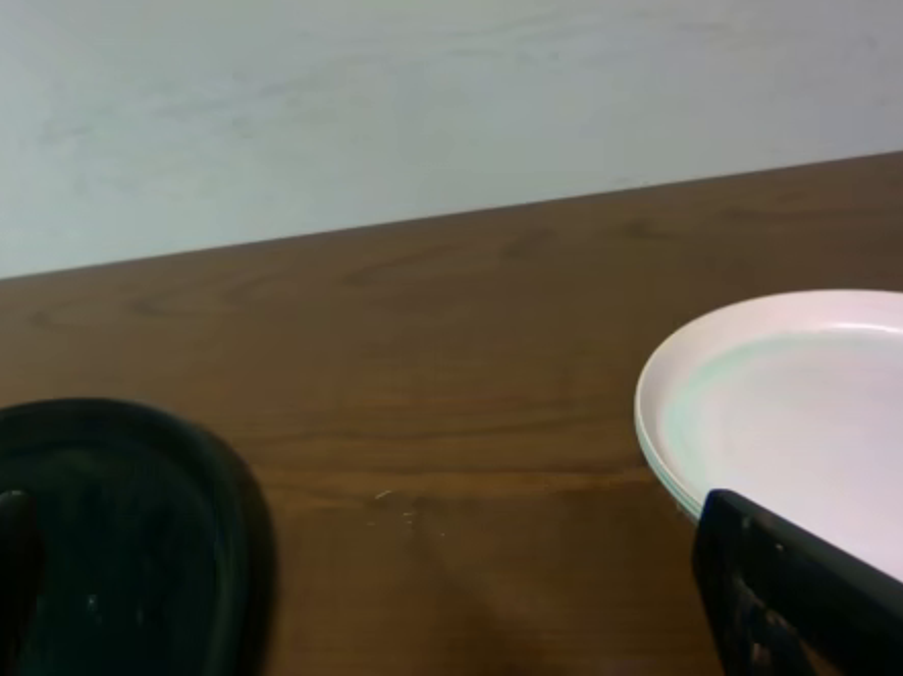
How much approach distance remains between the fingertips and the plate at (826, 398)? That'd be 19.5cm.
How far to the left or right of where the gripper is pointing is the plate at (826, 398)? 22.2cm right.
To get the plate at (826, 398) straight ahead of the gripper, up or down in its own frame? It's down in the gripper's frame.
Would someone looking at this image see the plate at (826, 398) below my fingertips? No.
